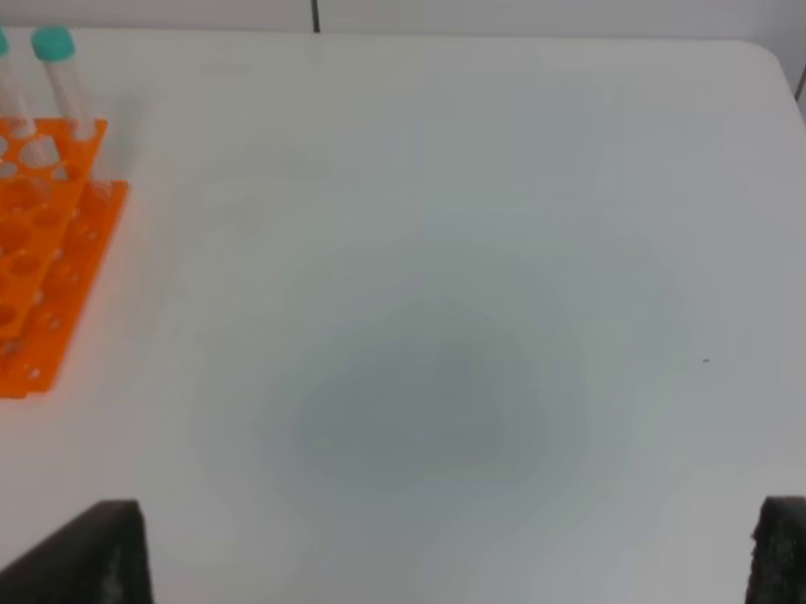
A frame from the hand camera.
the rack @ (30,239) horizontal offset from tool tip (centimeters; positive means right): -19
the rack @ (30,239) forward separation from the jaw tips along the approach axis (centimeters): 33
